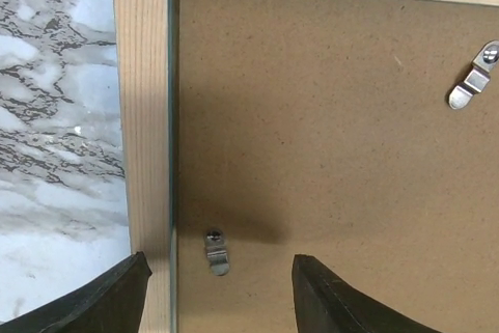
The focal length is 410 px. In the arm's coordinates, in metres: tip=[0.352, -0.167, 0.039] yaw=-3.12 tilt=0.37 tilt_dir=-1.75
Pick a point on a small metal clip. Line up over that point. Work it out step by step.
Small metal clip: at (477, 79)
Where the gripper would land: (220, 239)
Offset right in the image ≈ 0.088 m
Offset up in the image ≈ 0.061 m
Image right, in the arm's axes = (cos(yaw), sin(yaw)) = (cos(-3.12), sin(-3.12)) = (-1.000, -0.022)
Image up, in the arm's axes = (-sin(yaw), cos(yaw)) = (0.022, -1.000)
Move = offset right × image right + offset up × image up = 0.088 × (-1.000, -0.022) + 0.061 × (0.022, -1.000) = (-0.087, -0.063) m
New position = tip + move = (0.352, -0.167) + (-0.087, -0.063) = (0.265, -0.230) m
Length of the move = √((-0.087)² + (-0.063)²) = 0.107 m
Lined up before the move (within 0.02 m)? 0.107 ≥ 0.02, so no
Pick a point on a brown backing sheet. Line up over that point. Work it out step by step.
Brown backing sheet: at (325, 147)
Where the gripper would land: (220, 239)
Offset right in the image ≈ 0.040 m
Offset up in the image ≈ 0.037 m
Image right, in the arm's axes = (cos(yaw), sin(yaw)) = (cos(-3.12), sin(-3.12)) = (-1.000, -0.022)
Image up, in the arm's axes = (-sin(yaw), cos(yaw)) = (0.022, -1.000)
Move = offset right × image right + offset up × image up = 0.040 × (-1.000, -0.022) + 0.037 × (0.022, -1.000) = (-0.039, -0.038) m
New position = tip + move = (0.352, -0.167) + (-0.039, -0.038) = (0.313, -0.205) m
Length of the move = √((-0.039)² + (-0.038)²) = 0.054 m
Lined up before the move (within 0.02 m)? 0.054 ≥ 0.02, so no
